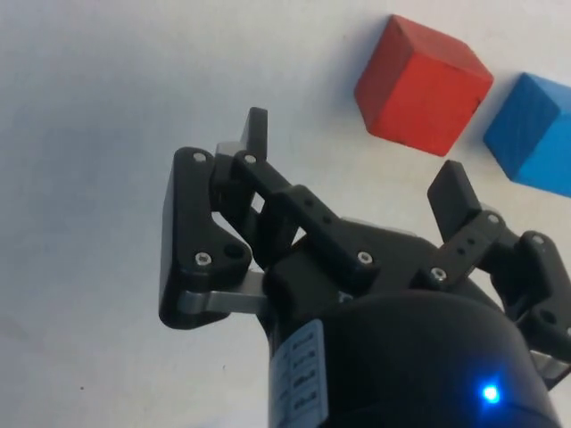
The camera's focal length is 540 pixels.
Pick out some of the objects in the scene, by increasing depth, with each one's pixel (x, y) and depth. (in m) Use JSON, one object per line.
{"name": "red block", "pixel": [420, 86], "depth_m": 0.275}
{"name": "blue block", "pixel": [530, 136], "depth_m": 0.312}

